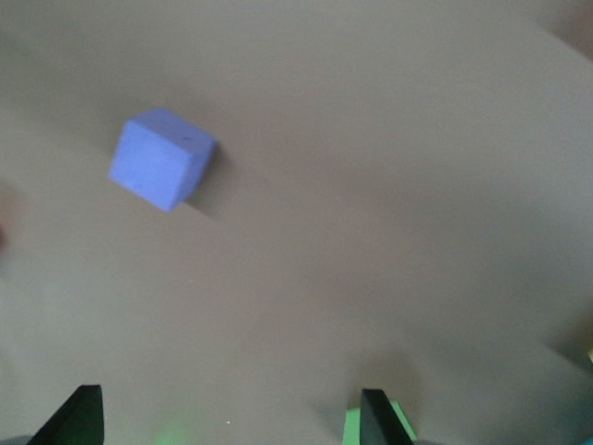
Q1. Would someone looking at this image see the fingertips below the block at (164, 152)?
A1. Yes.

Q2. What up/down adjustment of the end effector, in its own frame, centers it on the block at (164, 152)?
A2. Move 108 mm up.

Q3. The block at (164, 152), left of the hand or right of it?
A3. Left!

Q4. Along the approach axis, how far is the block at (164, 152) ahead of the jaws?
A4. I'd say 218 mm.

